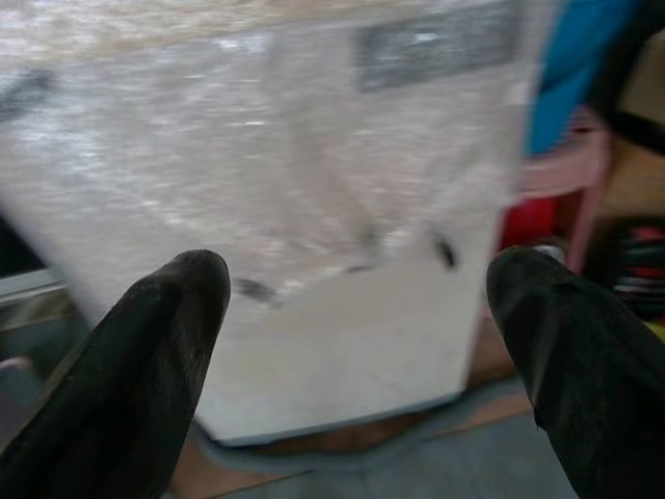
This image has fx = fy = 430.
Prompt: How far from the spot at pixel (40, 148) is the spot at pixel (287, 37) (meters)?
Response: Around 0.196 meters

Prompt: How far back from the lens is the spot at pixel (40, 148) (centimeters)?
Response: Around 30.2 centimeters

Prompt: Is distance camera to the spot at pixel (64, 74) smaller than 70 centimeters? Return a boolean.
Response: True

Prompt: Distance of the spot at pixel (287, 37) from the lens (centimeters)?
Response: Around 27.3 centimeters

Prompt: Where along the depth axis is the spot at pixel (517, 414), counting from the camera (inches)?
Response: Around 33.4 inches

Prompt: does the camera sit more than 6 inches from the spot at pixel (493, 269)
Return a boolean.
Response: False

